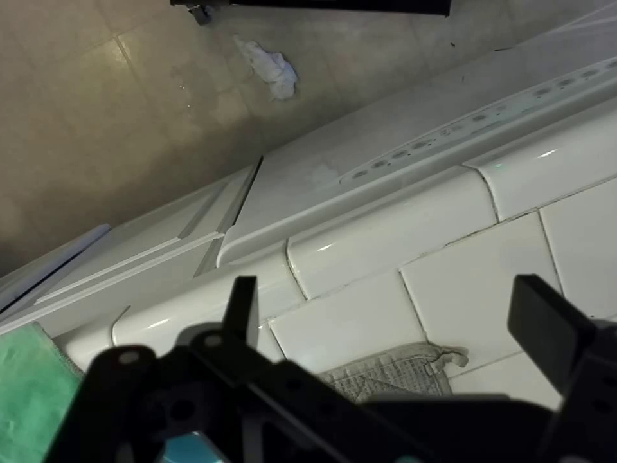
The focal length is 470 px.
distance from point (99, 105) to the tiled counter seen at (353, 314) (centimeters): 110.6
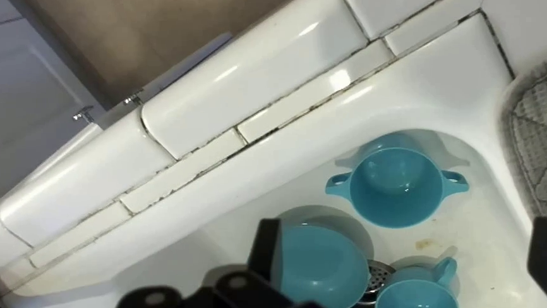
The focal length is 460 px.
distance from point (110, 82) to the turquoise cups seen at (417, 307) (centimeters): 110.8
